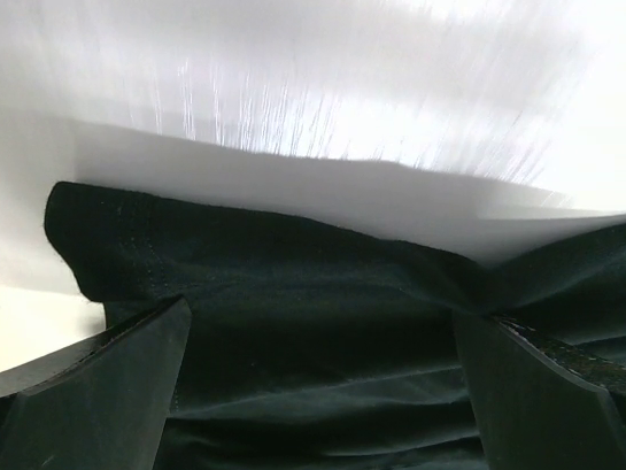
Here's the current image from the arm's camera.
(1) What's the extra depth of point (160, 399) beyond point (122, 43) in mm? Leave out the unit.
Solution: 42
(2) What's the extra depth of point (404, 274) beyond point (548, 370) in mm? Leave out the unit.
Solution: 36
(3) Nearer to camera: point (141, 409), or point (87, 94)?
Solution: point (87, 94)
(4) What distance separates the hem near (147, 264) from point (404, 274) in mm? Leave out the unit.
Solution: 68
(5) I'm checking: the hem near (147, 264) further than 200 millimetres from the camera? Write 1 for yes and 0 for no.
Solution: 0
